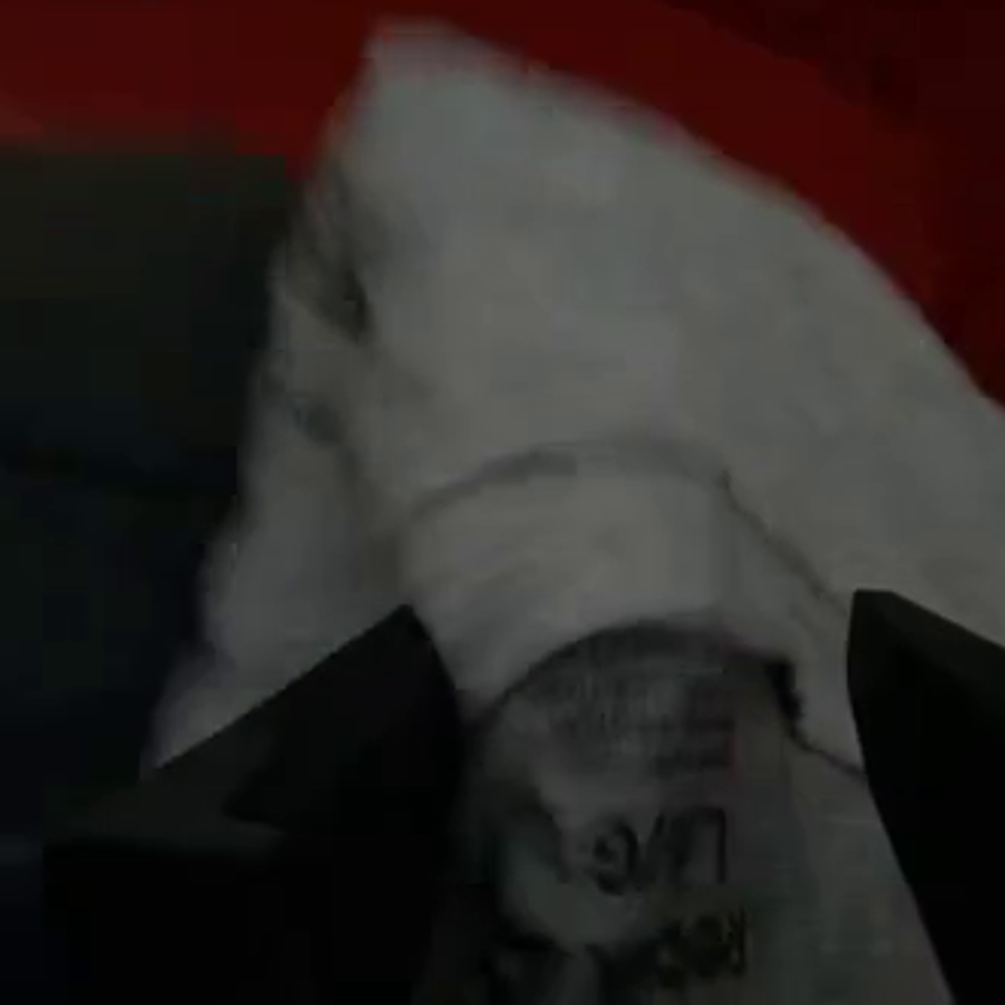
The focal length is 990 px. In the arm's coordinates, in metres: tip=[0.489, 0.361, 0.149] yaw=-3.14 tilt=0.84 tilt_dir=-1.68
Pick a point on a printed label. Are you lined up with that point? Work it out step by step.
Printed label: at (623, 763)
Where the gripper would land if lowered straight down: (674, 640)
Offset right in the image ≈ -0.008 m
Offset up in the image ≈ -0.017 m
Image right, in the arm's axes = (cos(yaw), sin(yaw)) = (cos(-3.14), sin(-3.14)) = (-1.000, -0.002)
Image up, in the arm's axes = (-sin(yaw), cos(yaw)) = (0.002, -1.000)
Move = offset right × image right + offset up × image up = -0.008 × (-1.000, -0.002) + (-0.017) × (0.002, -1.000) = (0.008, 0.017) m
Target = tip + move = (0.489, 0.361) + (0.008, 0.017) = (0.497, 0.378) m
Length of the move = √(0.008² + 0.017²) = 0.019 m
Lined up (within 0.02 m)? 0.019 < 0.02, so yes
